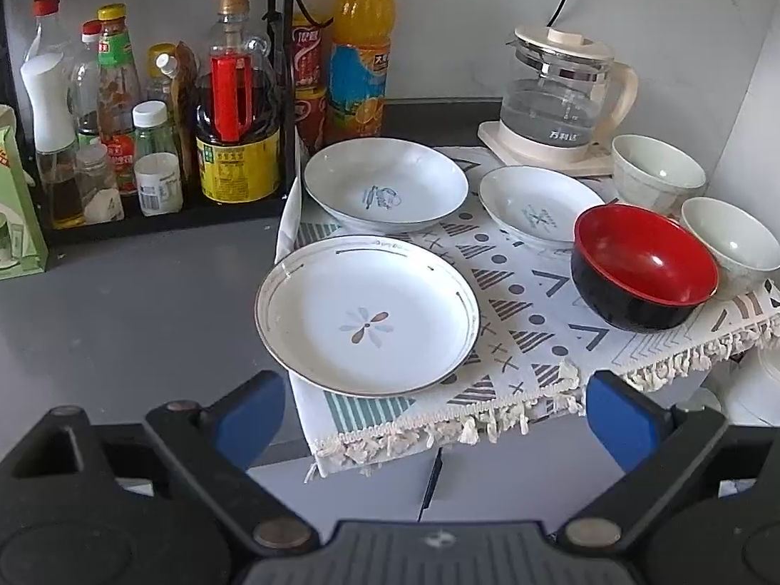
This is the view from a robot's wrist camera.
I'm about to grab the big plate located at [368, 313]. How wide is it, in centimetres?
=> 20.1 cm
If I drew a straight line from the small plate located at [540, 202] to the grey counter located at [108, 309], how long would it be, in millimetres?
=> 545 mm
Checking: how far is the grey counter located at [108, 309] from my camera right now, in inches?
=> 17.9 in
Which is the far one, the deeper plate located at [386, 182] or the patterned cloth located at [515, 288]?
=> the deeper plate
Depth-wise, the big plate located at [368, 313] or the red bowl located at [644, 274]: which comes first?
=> the big plate
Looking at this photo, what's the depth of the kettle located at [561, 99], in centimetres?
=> 70.3 cm
